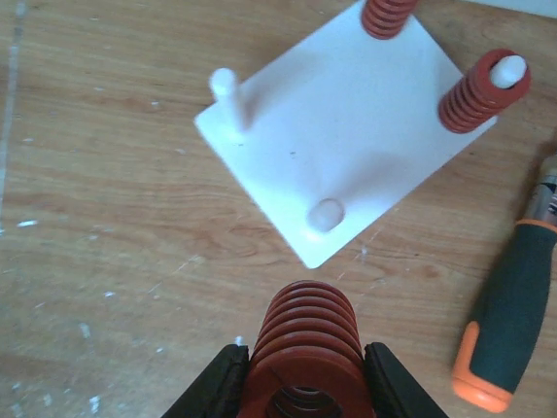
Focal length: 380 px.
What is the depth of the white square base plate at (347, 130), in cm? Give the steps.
Physical span ≈ 16.0 cm
Opposite edges: (250, 197), (438, 47)
Span in the image = √((438 - 250)² + (197 - 47)²) = 241 px
Depth = focal length × physical span / span in the image = 380 × 16.0 / 241 = 25.2 cm
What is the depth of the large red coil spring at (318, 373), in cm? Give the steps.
Physical span ≈ 2.4 cm
Opposite edges: (248, 373), (362, 373)
Span in the image = 362 - 248 = 114 px
Depth = focal length × physical span / span in the image = 380 × 2.4 / 114 = 8.0 cm
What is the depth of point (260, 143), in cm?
23.5
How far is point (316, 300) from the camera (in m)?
0.106
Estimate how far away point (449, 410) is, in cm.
24.2
